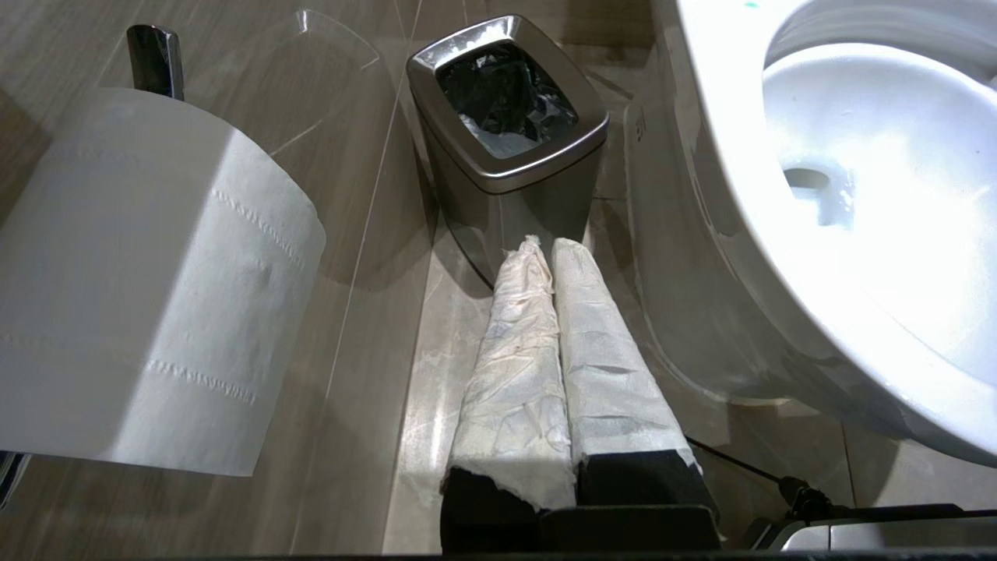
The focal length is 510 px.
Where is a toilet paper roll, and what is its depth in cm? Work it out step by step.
Location: (141, 280)
Edge pixels: (136, 465), (178, 99)
Apparent span = √((178 − 136)² + (465 − 99)²) = 368 px
True span ≈ 10.0 cm
Depth = focal length × true span / apparent span = 510 × 10.0 / 368 = 13.9 cm
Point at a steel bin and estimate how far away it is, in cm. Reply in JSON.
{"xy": [507, 117], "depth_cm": 66.1}
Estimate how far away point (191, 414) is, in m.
0.133
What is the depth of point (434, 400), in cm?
69.8
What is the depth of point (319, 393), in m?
0.429
